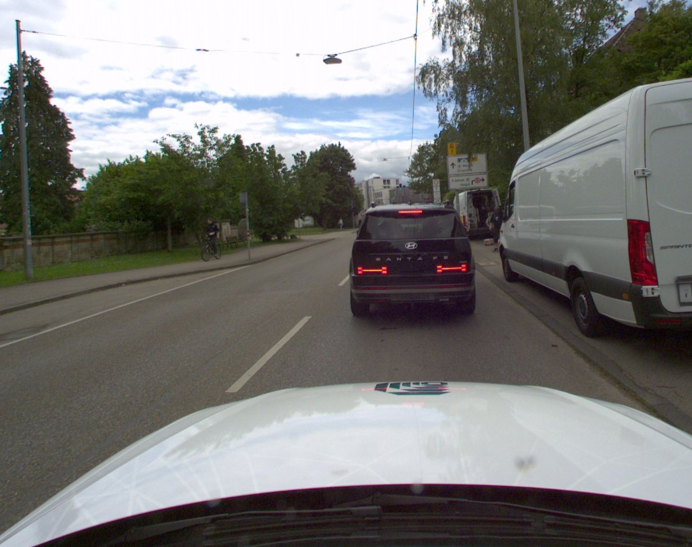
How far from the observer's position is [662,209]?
3572 mm

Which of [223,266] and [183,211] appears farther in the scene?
[183,211]

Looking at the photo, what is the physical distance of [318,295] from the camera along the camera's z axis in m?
9.13

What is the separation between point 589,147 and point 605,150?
1.32ft

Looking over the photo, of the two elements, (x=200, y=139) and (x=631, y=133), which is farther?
(x=200, y=139)

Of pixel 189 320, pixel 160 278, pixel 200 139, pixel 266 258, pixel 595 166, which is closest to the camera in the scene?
pixel 595 166

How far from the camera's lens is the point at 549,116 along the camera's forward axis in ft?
53.3

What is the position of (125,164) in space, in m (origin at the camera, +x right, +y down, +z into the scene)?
(-14.17, -7.19, 30.97)

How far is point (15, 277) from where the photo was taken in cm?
1676

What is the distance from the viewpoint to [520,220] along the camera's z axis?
756 centimetres

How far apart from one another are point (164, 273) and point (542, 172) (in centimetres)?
1384

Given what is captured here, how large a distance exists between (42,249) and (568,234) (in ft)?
72.6

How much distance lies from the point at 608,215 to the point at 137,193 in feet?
81.8

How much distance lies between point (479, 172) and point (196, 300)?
1625 cm

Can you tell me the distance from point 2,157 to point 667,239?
189ft

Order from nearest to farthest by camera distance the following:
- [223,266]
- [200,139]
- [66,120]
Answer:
[223,266] < [200,139] < [66,120]

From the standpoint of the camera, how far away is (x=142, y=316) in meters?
8.80

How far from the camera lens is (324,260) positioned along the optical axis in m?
16.7

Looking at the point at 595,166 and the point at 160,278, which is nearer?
the point at 595,166

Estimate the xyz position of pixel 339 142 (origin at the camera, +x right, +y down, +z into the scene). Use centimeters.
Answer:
(-50, -1769, 6018)

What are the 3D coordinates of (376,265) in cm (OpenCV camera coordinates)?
(46, -11, 618)

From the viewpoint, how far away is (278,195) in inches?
1309

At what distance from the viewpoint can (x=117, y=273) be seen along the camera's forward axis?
17.3 m
